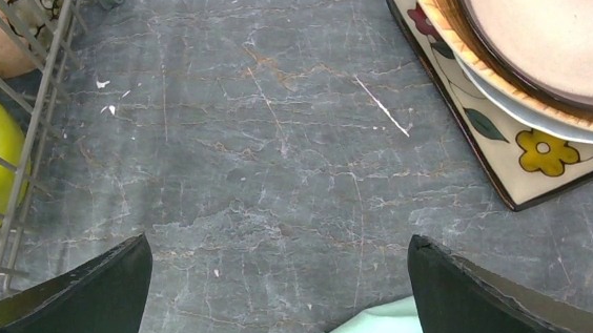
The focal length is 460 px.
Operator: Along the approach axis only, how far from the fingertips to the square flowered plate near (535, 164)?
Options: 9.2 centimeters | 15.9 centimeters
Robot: 15.9 centimeters
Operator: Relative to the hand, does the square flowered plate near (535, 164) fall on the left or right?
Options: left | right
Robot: right
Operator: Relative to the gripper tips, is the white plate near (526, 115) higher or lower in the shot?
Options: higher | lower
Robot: higher
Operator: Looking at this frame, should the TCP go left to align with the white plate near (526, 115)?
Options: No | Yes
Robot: No
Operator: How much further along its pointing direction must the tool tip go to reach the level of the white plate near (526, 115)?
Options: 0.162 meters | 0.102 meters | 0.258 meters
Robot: 0.162 meters
